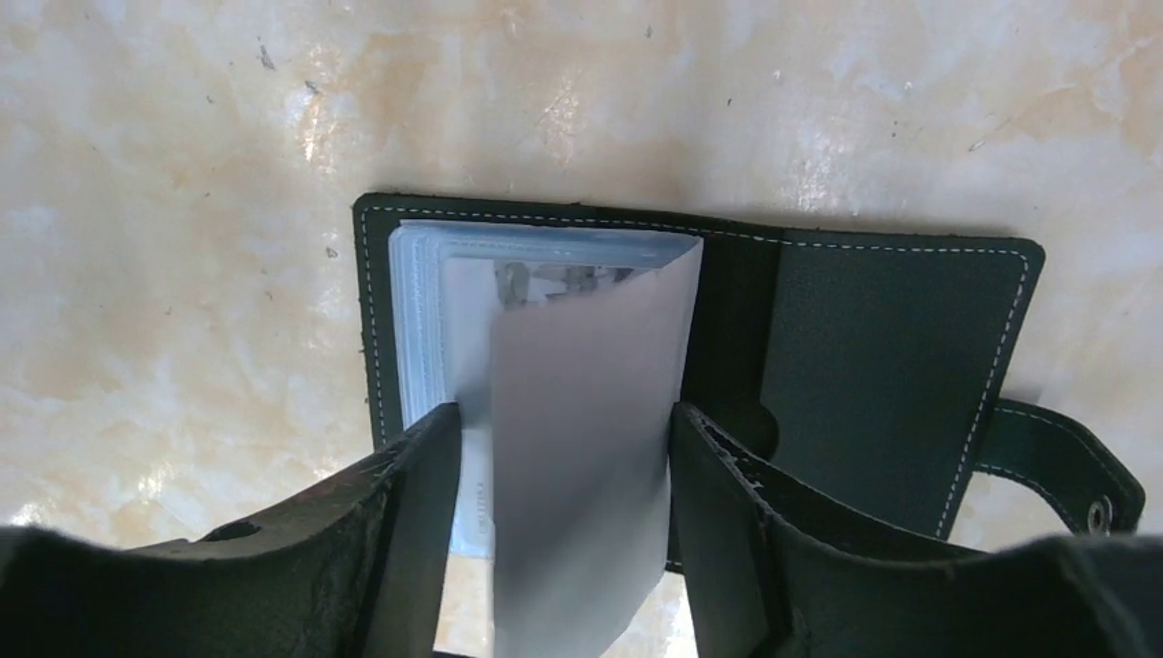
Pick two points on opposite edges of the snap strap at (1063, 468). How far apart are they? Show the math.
Actual size ≈ 1.9 cm
Endpoints: (1045, 499), (1088, 429)
Apparent size = √((1088 − 1045)² + (499 − 429)²) = 82 px
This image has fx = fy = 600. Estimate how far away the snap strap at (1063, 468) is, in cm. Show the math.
Depth = focal length × actual size ÷ apparent size = 600 × 1.9 ÷ 82 = 13.9 cm
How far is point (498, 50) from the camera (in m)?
0.130
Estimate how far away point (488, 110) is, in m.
0.135
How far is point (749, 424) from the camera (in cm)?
14.8
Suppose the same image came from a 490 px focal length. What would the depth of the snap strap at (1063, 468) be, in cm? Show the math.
Depth = focal length × actual size ÷ apparent size = 490 × 1.9 ÷ 82 = 11.4 cm
